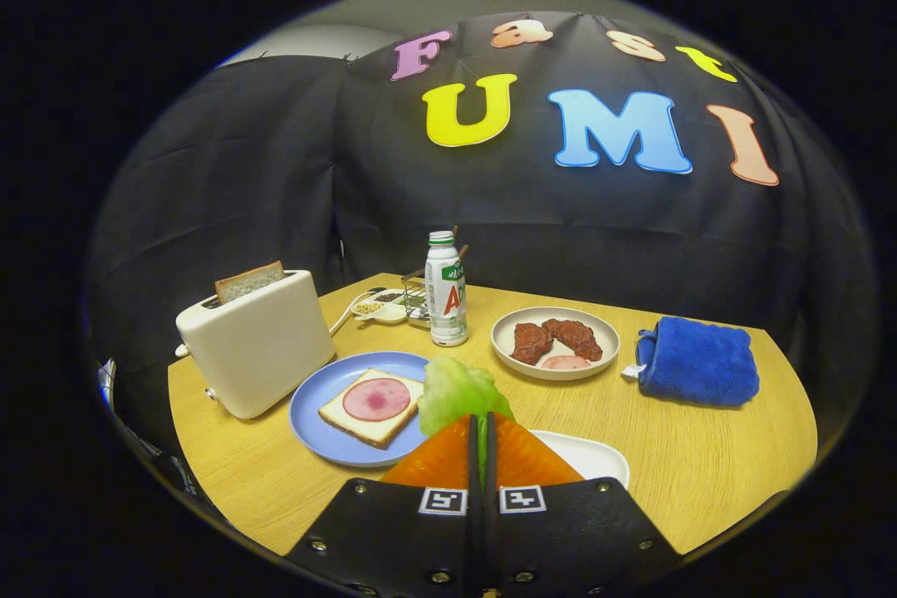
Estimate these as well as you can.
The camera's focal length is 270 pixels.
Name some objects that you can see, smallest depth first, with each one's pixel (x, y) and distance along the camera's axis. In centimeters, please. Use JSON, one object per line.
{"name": "white plate", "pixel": [592, 459], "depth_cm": 20.4}
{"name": "blue plate", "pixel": [322, 438], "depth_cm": 22.4}
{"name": "white bread slice", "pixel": [379, 435], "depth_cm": 22.6}
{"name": "pink ham slice", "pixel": [381, 399], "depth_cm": 27.3}
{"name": "pink ham slice", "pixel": [556, 362], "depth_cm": 38.0}
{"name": "white bottle", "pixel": [444, 278], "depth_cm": 40.5}
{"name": "white plate", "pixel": [607, 337], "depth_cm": 41.7}
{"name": "brown fried chicken piece", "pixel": [532, 341], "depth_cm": 41.7}
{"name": "brown fried chicken piece", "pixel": [574, 335], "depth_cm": 43.4}

